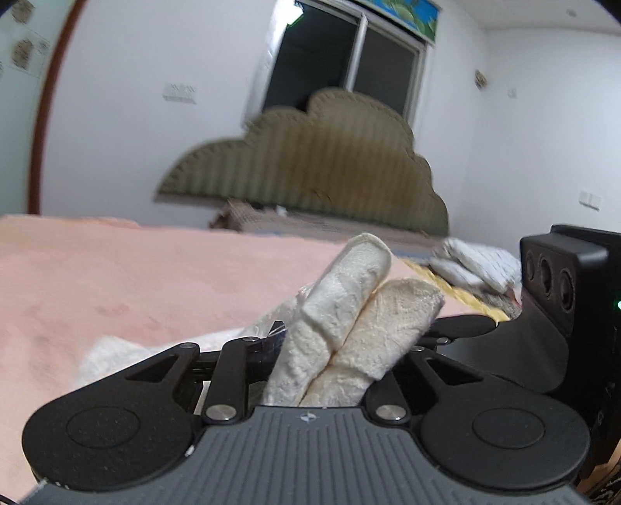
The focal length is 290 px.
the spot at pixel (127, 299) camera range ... 41 centimeters
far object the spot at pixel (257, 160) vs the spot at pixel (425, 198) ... The spot at pixel (425, 198)
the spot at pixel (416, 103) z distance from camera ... 178 centimeters
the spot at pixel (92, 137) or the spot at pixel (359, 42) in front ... The spot at pixel (92, 137)
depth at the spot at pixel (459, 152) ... 206 centimeters
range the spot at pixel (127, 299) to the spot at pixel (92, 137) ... 134 centimeters
